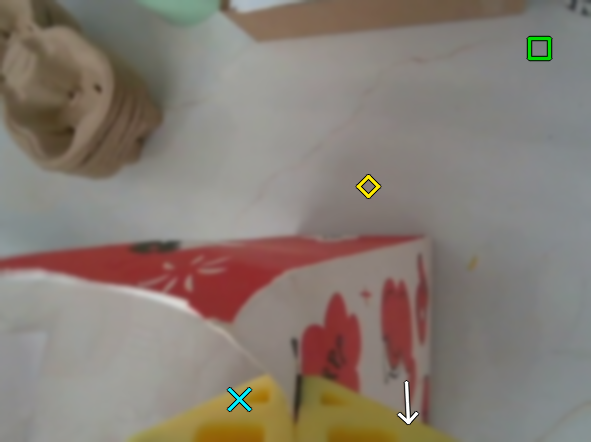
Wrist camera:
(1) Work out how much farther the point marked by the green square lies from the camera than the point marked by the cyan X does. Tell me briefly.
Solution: Close to 8.6 inches.
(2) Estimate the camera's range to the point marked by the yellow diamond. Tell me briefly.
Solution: It's roughly 13.4 inches from the lens.
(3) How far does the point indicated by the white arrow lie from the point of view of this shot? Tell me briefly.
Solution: I'd estimate 2.8 inches.
